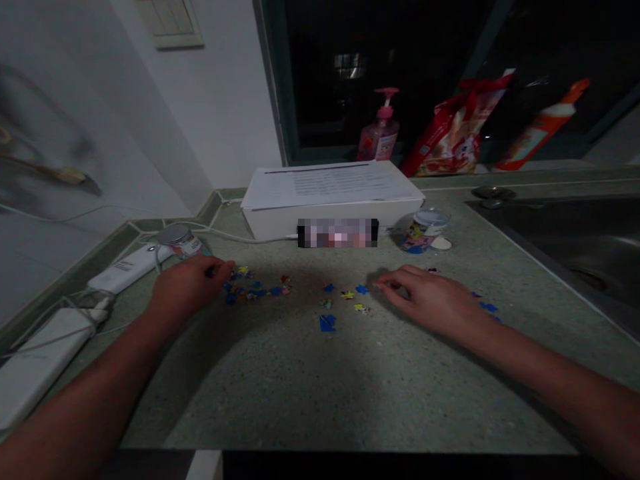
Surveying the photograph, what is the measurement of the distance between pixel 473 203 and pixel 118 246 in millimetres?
900

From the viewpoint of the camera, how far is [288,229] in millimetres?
435

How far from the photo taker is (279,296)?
360mm

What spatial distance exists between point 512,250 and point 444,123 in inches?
16.08

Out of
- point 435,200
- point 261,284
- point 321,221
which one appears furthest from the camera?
point 435,200

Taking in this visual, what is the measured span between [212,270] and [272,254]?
0.16m

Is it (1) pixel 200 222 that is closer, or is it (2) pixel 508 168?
(1) pixel 200 222

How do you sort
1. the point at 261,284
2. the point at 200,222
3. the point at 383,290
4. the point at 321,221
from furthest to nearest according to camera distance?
the point at 200,222, the point at 321,221, the point at 261,284, the point at 383,290

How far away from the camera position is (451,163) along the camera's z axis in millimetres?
550

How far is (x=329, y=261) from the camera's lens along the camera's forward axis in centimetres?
42.5

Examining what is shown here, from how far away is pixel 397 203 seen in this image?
44.4 centimetres

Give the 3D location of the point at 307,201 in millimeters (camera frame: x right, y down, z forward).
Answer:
(-25, -99, 398)

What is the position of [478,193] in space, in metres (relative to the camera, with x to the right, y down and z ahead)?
(0.440, -0.173, 0.621)

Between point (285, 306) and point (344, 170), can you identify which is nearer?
point (285, 306)

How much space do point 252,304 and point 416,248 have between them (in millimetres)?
337

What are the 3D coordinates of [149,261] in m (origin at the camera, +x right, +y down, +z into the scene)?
(-0.349, 0.057, 0.391)

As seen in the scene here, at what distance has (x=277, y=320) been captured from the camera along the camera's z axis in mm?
326

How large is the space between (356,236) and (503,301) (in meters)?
0.27

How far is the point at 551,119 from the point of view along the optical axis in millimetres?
516

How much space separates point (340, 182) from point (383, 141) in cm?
21.7

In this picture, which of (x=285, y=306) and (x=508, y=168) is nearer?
(x=285, y=306)

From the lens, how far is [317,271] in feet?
1.33

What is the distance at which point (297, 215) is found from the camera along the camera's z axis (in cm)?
42.8
